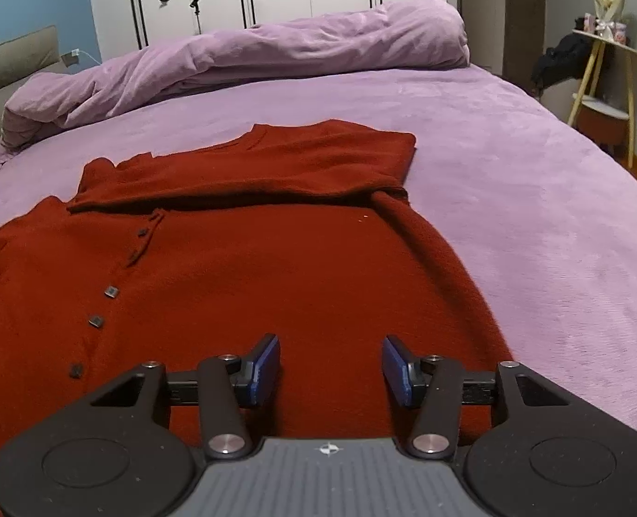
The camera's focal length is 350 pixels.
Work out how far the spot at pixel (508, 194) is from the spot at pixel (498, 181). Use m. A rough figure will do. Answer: 0.03
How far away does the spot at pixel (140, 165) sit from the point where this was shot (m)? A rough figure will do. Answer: 0.40
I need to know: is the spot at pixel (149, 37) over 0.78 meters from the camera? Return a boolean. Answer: True
